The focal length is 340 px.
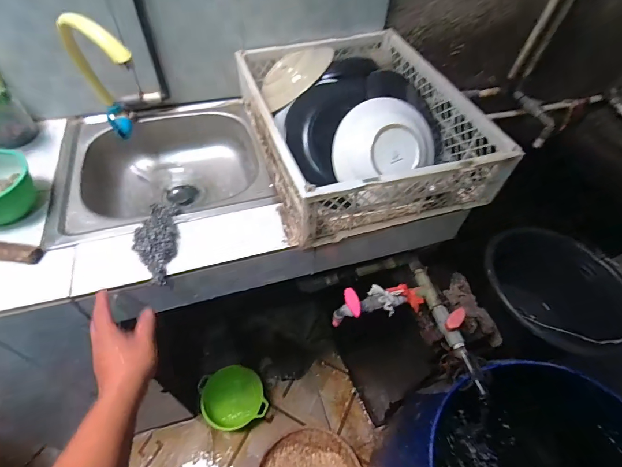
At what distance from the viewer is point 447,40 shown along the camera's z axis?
3.096 feet

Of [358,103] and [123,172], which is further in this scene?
[123,172]

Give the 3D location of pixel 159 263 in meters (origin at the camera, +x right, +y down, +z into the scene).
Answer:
(-0.246, 0.049, 0.556)

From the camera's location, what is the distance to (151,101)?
32.00 inches

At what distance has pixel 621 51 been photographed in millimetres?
1175

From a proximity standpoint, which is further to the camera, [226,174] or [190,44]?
[226,174]

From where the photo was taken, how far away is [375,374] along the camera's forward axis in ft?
3.83

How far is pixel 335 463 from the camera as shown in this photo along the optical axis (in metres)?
1.15

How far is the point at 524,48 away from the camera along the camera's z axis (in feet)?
3.45

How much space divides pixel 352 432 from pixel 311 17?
1.30 metres

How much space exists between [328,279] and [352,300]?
0.400 feet

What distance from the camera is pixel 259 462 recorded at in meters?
1.16

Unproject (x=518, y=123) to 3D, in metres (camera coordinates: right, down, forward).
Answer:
(0.719, -0.378, 1.183)

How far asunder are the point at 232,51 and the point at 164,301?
57.5cm

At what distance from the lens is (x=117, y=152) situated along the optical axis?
2.629 feet

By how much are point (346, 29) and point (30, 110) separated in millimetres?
752

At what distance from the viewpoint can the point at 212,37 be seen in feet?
2.47

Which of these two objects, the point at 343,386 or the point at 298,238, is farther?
the point at 343,386

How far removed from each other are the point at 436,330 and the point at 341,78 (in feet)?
1.79

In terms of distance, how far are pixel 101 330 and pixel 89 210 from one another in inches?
11.99

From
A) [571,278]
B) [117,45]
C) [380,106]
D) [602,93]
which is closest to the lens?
[117,45]

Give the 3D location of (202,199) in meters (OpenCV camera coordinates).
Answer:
(-0.262, -0.083, 0.827)

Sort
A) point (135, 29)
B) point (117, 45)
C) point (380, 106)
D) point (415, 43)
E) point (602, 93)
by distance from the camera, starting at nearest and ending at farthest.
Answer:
point (117, 45) < point (380, 106) < point (135, 29) < point (415, 43) < point (602, 93)
